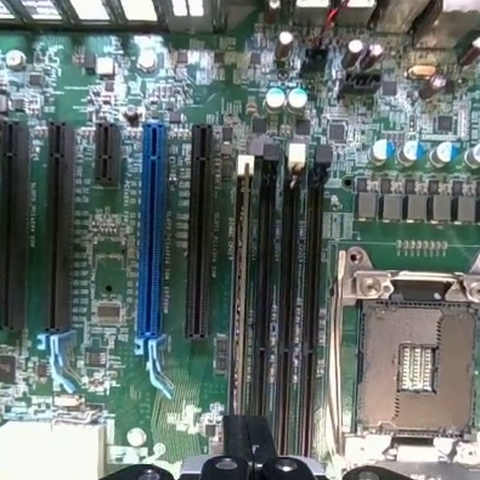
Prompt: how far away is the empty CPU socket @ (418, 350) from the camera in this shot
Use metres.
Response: ~0.206 metres.

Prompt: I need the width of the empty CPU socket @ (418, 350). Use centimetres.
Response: ~4.9 centimetres.

